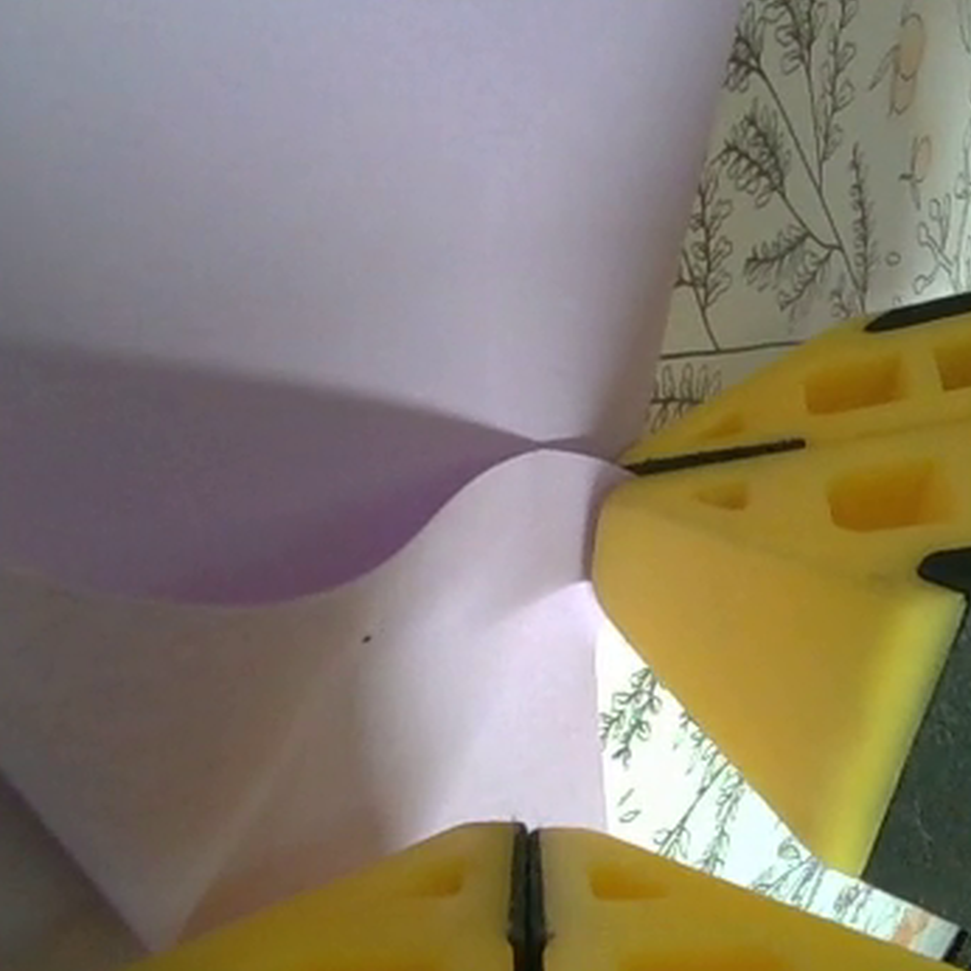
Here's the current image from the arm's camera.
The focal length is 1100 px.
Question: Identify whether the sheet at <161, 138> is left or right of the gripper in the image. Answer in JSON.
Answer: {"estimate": "left"}

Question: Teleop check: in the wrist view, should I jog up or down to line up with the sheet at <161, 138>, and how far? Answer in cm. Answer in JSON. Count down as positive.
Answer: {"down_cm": -6.1}

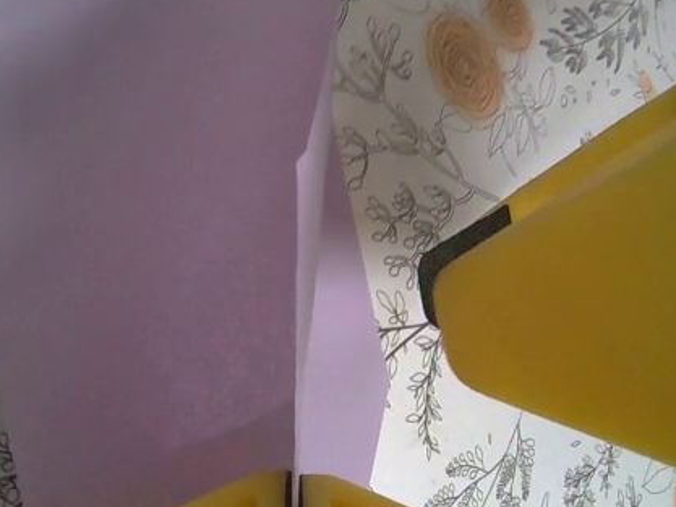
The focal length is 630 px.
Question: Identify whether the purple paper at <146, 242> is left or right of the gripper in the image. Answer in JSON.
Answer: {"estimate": "left"}

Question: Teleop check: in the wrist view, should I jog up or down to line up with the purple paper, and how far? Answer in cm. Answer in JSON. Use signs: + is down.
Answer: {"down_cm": -2.0}

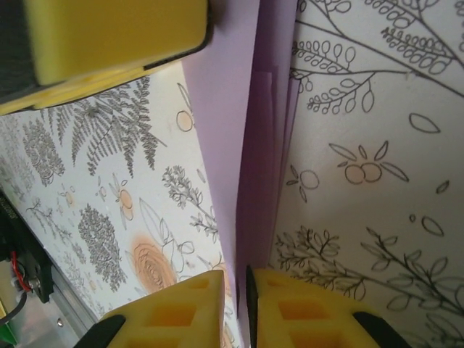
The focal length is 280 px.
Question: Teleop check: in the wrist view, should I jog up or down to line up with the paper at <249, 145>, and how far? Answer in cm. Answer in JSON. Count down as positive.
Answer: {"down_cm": -4.3}

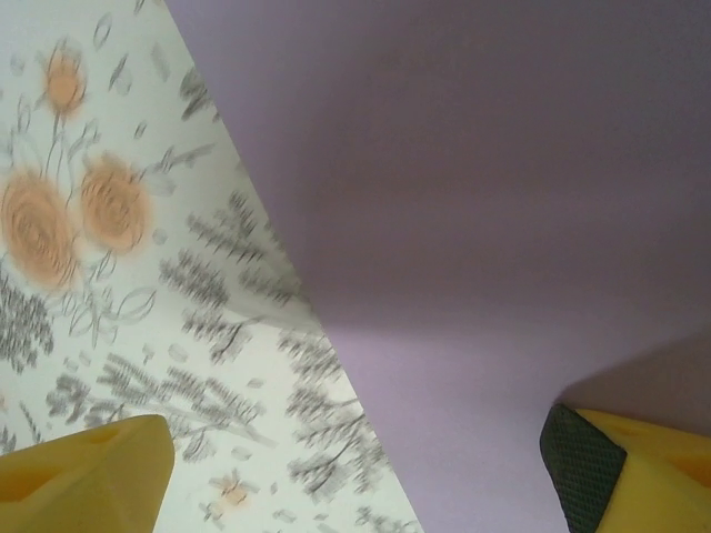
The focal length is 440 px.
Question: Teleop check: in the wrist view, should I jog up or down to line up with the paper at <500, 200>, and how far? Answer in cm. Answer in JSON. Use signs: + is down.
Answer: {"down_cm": -4.7}

